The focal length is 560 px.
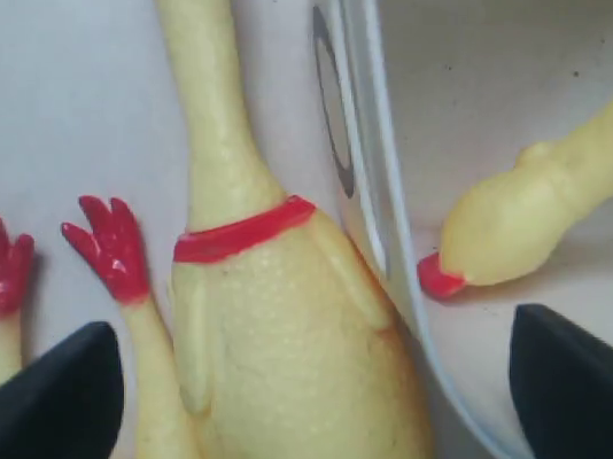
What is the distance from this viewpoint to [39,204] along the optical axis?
0.224m

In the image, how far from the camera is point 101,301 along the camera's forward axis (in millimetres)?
232

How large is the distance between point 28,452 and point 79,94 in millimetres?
172

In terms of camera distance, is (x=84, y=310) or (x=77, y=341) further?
(x=84, y=310)

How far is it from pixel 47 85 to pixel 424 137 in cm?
15.0

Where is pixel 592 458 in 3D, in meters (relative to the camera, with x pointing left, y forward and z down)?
(-0.040, 0.082, 0.032)

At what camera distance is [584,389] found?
0.087m

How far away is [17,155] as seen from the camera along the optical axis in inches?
8.72

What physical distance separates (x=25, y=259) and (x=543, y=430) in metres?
0.190

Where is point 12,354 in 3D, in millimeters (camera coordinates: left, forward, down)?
(111, 218, 47)

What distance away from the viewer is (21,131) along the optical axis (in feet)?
0.724

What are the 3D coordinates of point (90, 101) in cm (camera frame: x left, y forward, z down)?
(8.5, 22.1, -5.0)

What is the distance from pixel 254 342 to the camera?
0.186 m

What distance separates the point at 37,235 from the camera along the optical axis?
0.226m

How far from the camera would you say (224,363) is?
190 mm

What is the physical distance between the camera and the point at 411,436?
0.197 metres

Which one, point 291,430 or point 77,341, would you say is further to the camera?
point 291,430

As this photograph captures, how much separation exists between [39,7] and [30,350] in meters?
0.135

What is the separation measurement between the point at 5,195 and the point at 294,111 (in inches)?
4.64

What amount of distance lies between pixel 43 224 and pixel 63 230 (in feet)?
0.040
